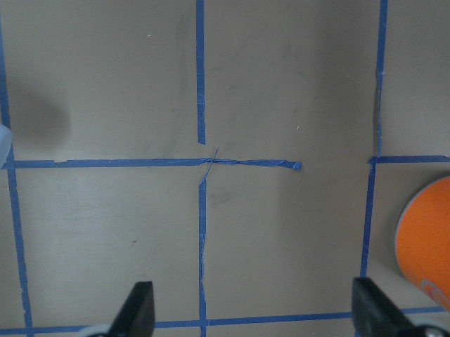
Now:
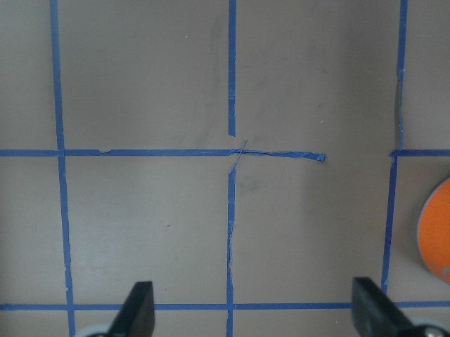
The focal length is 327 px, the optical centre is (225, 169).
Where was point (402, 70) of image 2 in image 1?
[381, 73]
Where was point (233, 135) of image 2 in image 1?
[203, 142]
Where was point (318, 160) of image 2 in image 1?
[294, 168]
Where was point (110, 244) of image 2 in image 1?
[70, 263]
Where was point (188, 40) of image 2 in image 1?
[151, 38]
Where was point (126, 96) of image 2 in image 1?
[82, 101]
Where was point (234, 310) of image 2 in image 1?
[207, 326]
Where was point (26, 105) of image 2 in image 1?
out of view
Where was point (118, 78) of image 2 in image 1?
[73, 81]
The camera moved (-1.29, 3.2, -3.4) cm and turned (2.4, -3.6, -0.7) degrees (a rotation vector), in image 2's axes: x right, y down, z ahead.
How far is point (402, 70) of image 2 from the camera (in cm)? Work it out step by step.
Same point in image 1: (381, 73)
Lens distortion: small
Without the rotation = (381, 73) rotated by (-2.4, 3.6, 0.7) degrees = (406, 87)
Shift in y = 87 - 70 = 17 px
Pixels from centre = 87 - 169 = -82 px
Depth = (focal length × move down - pixels from centre × move ahead) / shift = (327 × 3.2 - (-82) × (-3.4)) / 17 = (1046.4 - 278.8) / 17 = 767.6 / 17 = 45.2 cm
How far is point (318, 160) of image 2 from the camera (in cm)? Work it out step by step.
Same point in image 1: (294, 168)
Lens distortion: small
Without the rotation = (294, 168) rotated by (-2.4, 3.6, 0.7) degrees = (316, 183)
Shift in y = 183 - 160 = 23 px
Pixels from centre = 183 - 169 = 14 px
Depth = (focal length × move down - pixels from centre × move ahead) / shift = (327 × 3.2 - 14 × (-3.4)) / 23 = (1046.4 - (-47.6)) / 23 = 1094 / 23 = 47.6 cm
